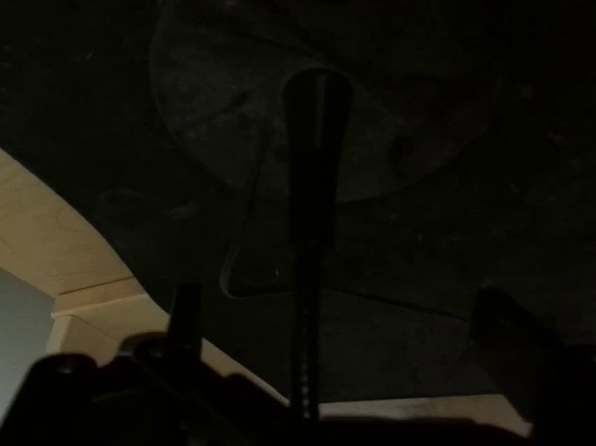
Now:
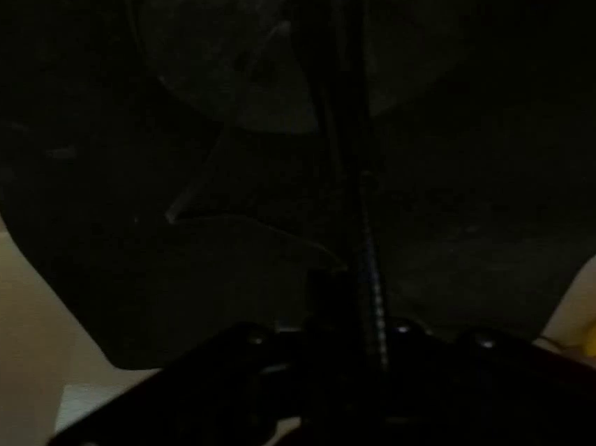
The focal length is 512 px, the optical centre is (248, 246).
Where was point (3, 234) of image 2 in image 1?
[145, 293]
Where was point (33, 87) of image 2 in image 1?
[129, 153]
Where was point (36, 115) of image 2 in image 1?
[141, 180]
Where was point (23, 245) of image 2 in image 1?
[166, 301]
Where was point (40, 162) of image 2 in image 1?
[159, 225]
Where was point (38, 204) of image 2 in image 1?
[169, 263]
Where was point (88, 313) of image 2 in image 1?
[247, 354]
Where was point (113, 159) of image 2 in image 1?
[234, 212]
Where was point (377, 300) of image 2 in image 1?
on the gripper
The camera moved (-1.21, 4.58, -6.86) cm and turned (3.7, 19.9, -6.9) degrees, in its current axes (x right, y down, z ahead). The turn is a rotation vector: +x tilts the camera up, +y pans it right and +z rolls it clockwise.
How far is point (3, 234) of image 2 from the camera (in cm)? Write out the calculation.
Same point in image 1: (145, 293)
Lens distortion: small
Corrected for the turn = (145, 293) rotated by (-3.7, -19.9, 6.9) degrees = (-73, 310)
Shift in x = -73 - 3 = -76 px
Pixels from centre = -73 - 248 = -321 px
Depth = (focal length * move right - pixels from centre * move ahead) / shift = (512 * (-1.21) - (-321) * (-6.86)) / (-76) = (-619.52 - 2202.06) / (-76) = -2821.58 / (-76) = 37.1 cm
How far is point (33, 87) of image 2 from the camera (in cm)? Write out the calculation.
Same point in image 1: (129, 153)
Lens distortion: small
Corrected for the turn = (129, 153) rotated by (-3.7, -19.9, 6.9) degrees = (-68, 148)
Shift in x = -68 - 33 = -101 px
Pixels from centre = -68 - 248 = -316 px
Depth = (focal length * move right - pixels from centre * move ahead) / shift = (512 * (-1.21) - (-316) * (-6.86)) / (-101) = (-619.52 - 2167.76) / (-101) = -2787.28 / (-101) = 27.6 cm
